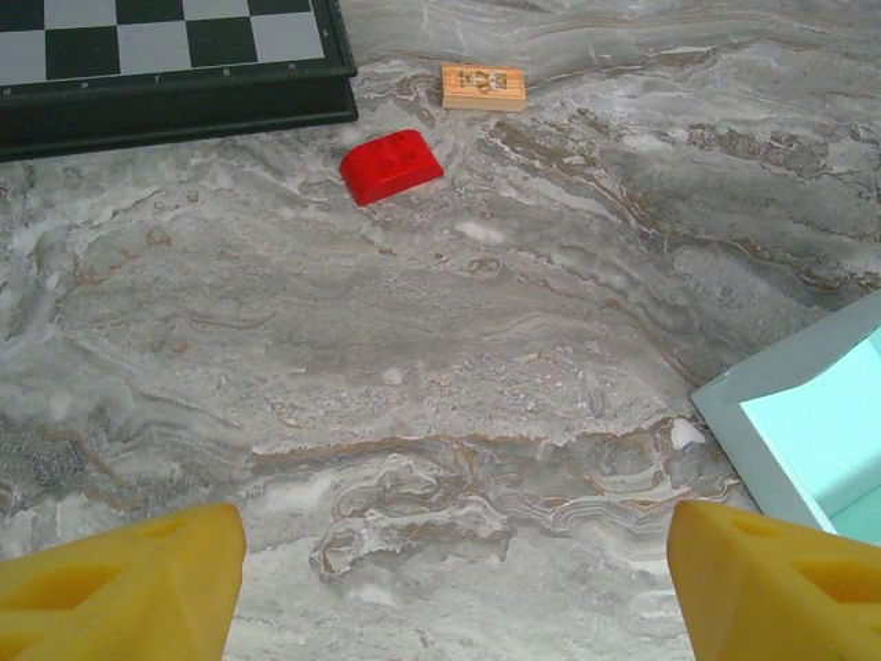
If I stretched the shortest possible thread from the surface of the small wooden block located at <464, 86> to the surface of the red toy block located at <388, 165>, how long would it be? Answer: 4.3 cm.
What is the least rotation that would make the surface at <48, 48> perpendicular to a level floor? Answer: 90 degrees.
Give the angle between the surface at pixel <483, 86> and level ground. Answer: 5 degrees.
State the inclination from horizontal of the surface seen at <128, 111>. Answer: 86 degrees.
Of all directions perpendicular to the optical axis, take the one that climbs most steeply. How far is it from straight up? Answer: 68 degrees.
